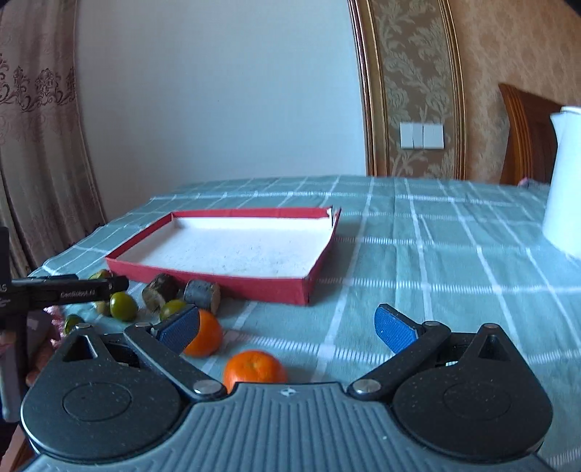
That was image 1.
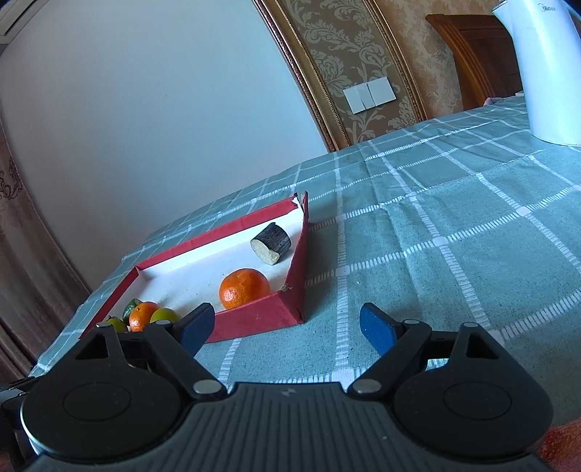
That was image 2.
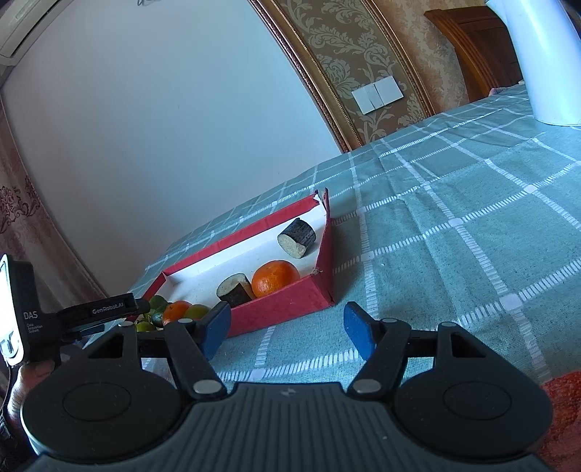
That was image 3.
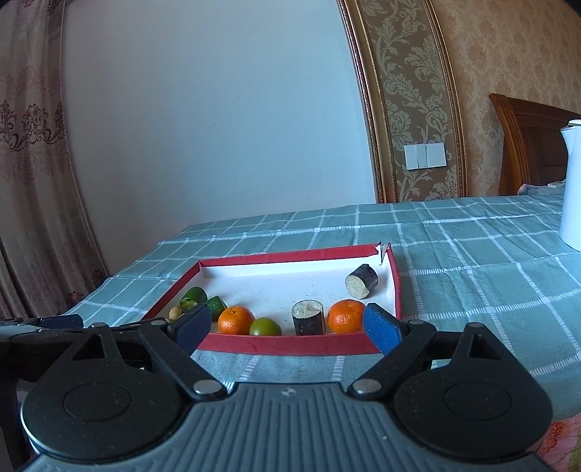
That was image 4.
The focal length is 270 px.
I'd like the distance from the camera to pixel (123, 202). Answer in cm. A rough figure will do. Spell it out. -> One hundred centimetres.
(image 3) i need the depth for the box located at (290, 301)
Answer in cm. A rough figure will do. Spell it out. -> Twenty-one centimetres.
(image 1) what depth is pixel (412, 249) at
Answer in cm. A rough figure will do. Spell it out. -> Thirty-five centimetres.
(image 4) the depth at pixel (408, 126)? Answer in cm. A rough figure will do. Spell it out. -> Eighty-four centimetres.
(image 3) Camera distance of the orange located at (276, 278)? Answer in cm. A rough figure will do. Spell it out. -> Twenty-four centimetres.
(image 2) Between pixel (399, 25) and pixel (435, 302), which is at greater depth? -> Pixel (399, 25).
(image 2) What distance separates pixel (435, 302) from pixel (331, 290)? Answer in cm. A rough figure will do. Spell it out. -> Nine centimetres.
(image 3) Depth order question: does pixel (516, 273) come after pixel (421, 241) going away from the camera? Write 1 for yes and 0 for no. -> 0
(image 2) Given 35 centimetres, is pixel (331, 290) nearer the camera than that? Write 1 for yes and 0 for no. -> 1
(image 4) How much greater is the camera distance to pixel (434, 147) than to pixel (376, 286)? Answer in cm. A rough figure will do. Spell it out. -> Fifty centimetres.
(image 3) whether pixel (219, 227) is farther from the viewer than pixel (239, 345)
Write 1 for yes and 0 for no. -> 1
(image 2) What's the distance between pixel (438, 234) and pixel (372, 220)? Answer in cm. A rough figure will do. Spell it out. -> Eight centimetres.
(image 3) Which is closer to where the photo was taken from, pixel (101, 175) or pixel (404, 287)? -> Pixel (404, 287).
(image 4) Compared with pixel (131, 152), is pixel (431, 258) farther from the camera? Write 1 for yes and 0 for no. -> 0
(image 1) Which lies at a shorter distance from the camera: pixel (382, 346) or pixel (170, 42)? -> Pixel (382, 346).
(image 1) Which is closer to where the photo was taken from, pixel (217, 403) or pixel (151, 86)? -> Pixel (217, 403).
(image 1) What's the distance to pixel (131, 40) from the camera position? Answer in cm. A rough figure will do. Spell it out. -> Seventy-nine centimetres.
